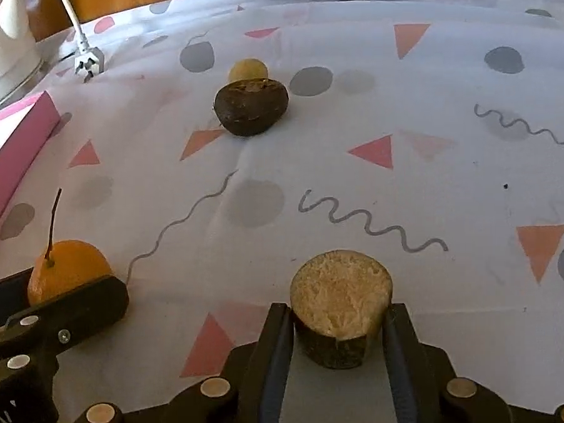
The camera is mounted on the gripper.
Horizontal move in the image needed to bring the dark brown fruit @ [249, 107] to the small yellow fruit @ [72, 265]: left.
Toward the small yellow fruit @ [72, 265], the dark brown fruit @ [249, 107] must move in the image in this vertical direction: down.
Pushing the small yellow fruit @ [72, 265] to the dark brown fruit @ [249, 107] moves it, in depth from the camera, farther
